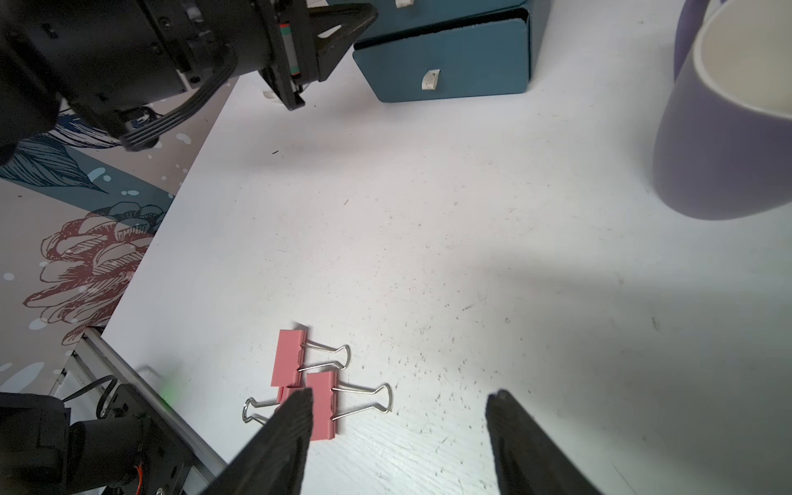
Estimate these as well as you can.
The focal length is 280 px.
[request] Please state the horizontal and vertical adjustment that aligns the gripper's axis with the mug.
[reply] Right: 16.7 cm, then up: 5.6 cm
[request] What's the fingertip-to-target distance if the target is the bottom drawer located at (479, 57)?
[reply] 28.5 cm
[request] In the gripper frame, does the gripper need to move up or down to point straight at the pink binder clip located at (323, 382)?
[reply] Down
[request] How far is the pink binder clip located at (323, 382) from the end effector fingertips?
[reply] 18.6 cm
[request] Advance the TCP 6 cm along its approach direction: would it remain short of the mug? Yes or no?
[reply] Yes
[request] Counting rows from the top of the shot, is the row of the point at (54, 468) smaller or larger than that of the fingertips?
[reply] Larger
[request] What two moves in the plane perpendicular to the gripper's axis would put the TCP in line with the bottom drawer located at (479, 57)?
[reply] Right: 7.6 cm, then up: 11.9 cm
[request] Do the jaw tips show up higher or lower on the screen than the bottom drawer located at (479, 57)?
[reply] Lower
